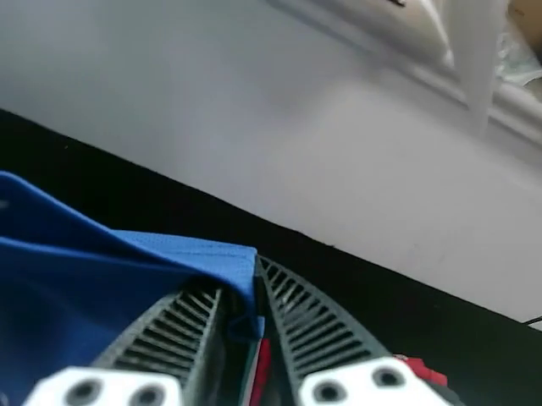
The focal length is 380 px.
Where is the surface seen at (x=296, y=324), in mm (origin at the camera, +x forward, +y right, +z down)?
(96, 7, 32)

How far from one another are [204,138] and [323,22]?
17.3 centimetres

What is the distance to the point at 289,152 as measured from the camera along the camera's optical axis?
41.4 cm

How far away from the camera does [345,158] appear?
0.41 meters

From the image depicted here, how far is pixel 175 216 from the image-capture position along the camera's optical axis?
42.5cm

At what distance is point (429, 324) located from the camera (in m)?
0.46

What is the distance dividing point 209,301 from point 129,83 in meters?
0.34

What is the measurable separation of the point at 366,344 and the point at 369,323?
14.62 inches

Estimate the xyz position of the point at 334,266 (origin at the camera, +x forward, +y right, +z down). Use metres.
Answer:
(0.460, 0.080, 0.085)

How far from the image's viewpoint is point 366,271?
0.47 meters

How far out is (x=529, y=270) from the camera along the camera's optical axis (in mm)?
470

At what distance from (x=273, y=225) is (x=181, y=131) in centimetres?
15.6

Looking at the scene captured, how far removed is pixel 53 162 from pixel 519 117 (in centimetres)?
45.6

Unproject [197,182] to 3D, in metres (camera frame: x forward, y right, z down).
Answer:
(0.462, -0.084, -0.017)

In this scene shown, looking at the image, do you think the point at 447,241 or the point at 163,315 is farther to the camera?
the point at 447,241

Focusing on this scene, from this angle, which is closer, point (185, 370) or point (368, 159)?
point (185, 370)

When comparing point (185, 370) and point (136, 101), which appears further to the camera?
point (136, 101)

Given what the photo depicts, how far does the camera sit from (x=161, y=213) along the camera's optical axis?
421 millimetres

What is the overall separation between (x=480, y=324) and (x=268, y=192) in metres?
0.32

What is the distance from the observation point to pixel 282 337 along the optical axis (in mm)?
92

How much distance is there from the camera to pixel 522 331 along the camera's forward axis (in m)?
0.51
